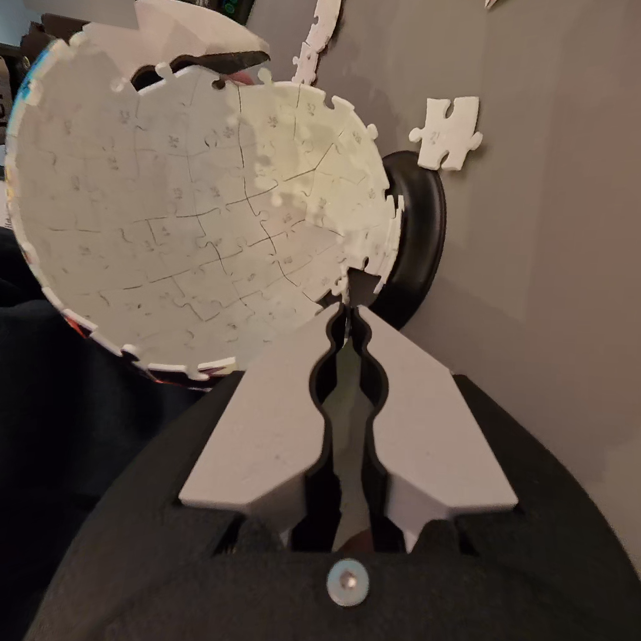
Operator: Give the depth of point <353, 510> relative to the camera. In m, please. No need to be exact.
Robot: About 0.17 m.
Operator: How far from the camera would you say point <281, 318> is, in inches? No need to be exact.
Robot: About 7 in.
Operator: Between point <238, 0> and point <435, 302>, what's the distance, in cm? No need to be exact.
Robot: About 61 cm.
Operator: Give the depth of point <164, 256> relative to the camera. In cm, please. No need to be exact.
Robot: About 16 cm.
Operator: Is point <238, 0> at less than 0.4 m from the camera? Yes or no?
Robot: No.
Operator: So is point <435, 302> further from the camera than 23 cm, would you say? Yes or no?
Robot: No.
